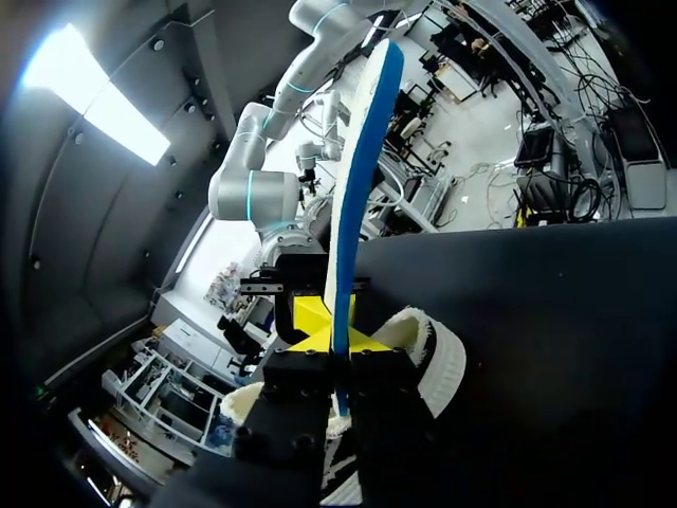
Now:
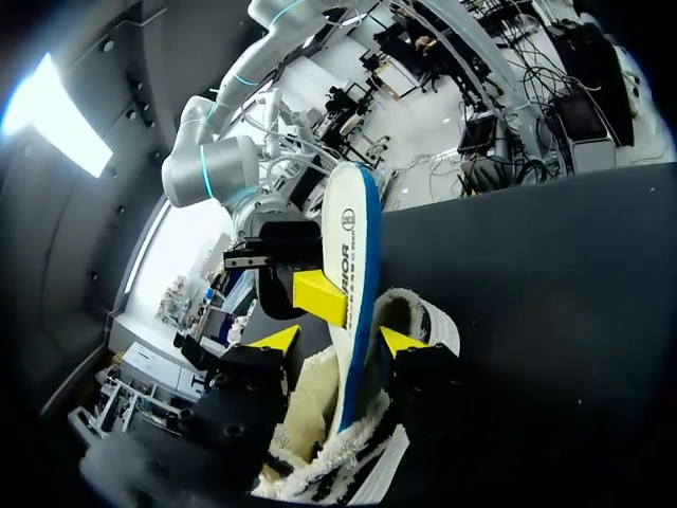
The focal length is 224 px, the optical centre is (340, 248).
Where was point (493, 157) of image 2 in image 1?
[549, 173]
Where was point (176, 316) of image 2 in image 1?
[224, 300]
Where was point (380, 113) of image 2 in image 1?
[441, 117]
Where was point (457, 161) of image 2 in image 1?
[515, 174]
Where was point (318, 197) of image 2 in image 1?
[378, 199]
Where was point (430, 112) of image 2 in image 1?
[490, 118]
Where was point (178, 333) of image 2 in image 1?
[223, 316]
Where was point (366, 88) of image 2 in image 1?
[427, 90]
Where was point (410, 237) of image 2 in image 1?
[439, 266]
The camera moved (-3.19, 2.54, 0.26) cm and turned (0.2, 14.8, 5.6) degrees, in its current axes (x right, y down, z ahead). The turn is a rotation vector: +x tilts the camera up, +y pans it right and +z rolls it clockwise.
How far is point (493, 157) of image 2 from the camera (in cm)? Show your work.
In image 1: (549, 173)
Lens distortion: too large to triangulate
Depth ~ 71.2 cm
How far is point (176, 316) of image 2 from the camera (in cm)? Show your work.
In image 1: (224, 300)
Lens distortion: too large to triangulate
Depth ~ 352.1 cm
